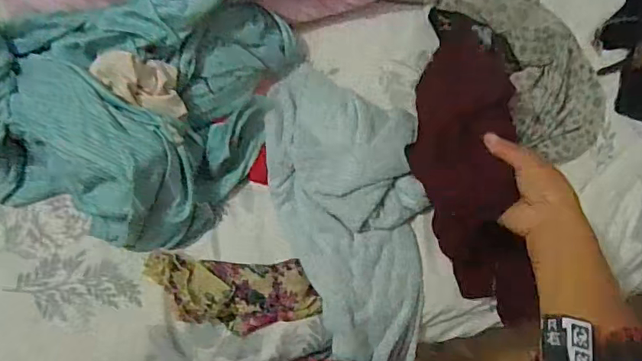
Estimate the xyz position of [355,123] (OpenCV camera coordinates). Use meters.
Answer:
(0.049, -0.078, 0.729)

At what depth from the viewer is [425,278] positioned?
744mm

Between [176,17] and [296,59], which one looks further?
[296,59]

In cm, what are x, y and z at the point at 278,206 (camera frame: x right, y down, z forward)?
(-5.8, 3.7, 73.9)

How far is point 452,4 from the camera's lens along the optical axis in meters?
0.77

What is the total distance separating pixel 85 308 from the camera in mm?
724

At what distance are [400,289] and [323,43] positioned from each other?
0.39 metres

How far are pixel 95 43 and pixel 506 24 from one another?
0.55 metres

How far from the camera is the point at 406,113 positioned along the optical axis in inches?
29.93

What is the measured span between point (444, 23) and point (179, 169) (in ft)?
1.42

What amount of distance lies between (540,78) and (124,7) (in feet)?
1.87

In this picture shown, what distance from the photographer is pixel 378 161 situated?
71.6 centimetres

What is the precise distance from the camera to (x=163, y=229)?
0.70 m

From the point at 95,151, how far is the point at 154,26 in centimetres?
17.4

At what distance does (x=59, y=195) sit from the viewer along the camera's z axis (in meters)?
0.74

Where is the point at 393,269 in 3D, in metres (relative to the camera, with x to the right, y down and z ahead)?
(0.104, 0.127, 0.731)

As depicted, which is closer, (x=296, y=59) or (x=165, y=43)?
(x=165, y=43)

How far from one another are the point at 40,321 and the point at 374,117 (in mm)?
536

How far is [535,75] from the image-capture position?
765 millimetres

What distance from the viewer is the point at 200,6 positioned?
0.67m
